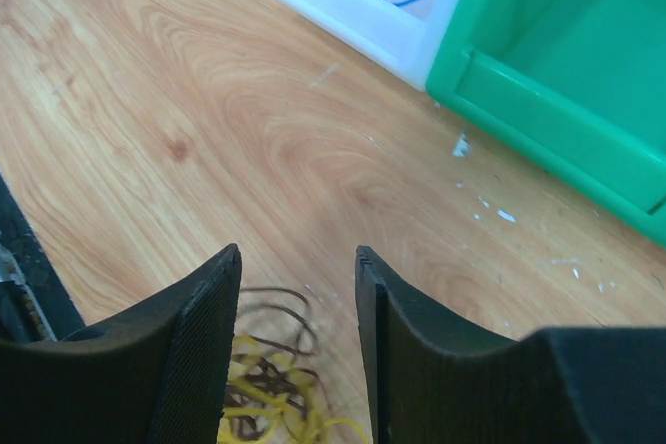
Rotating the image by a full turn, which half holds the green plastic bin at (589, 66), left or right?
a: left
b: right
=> b
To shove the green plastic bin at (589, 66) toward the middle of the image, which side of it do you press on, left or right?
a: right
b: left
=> a
